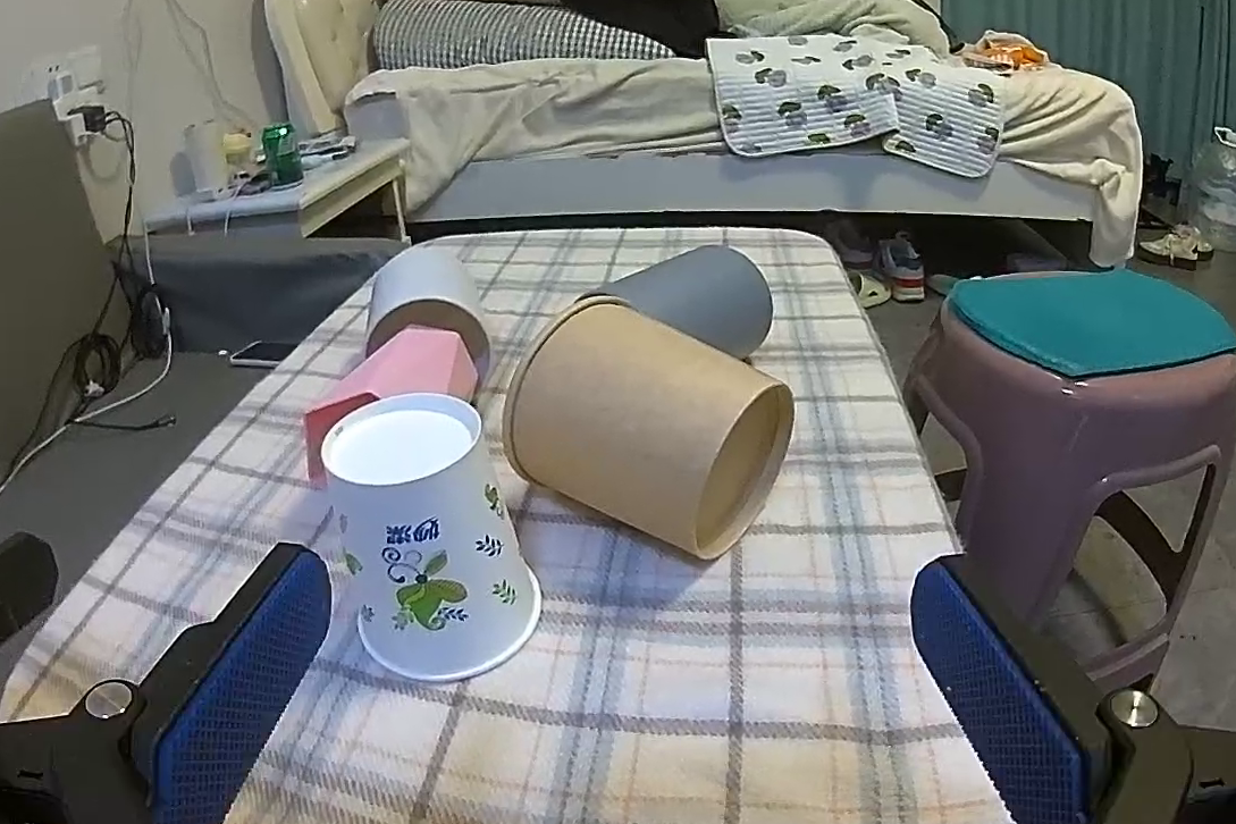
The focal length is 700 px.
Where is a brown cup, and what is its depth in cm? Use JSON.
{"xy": [627, 414], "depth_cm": 25.0}
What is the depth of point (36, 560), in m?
0.12
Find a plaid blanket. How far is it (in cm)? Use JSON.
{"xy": [715, 799], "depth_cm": 17.5}
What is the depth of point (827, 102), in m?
1.41
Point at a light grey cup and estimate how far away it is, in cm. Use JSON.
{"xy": [709, 292], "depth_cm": 36.6}
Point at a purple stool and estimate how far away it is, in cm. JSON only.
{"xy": [1056, 451], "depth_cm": 46.3}
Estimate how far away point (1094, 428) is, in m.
0.45
